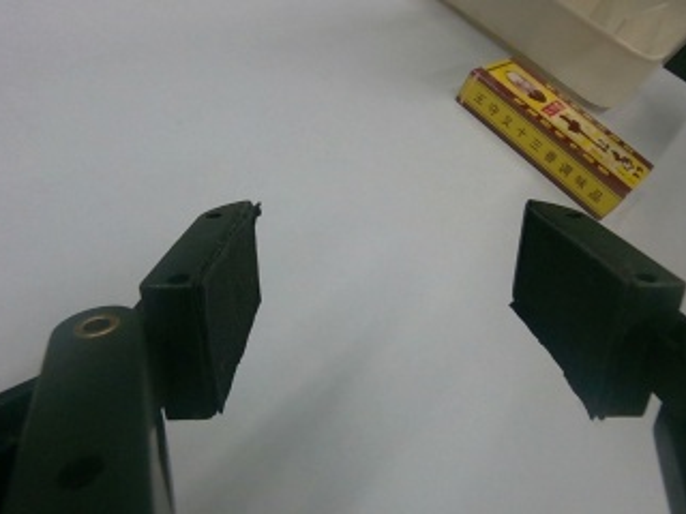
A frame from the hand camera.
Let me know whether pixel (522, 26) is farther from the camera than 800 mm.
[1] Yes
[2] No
2
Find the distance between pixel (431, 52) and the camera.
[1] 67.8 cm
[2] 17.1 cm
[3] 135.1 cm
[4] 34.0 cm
4
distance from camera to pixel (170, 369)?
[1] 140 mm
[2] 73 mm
2
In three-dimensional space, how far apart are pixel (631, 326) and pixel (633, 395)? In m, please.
0.012 m
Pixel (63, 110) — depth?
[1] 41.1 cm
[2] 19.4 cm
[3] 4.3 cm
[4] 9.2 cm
2
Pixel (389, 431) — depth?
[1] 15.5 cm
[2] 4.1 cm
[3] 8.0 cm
1
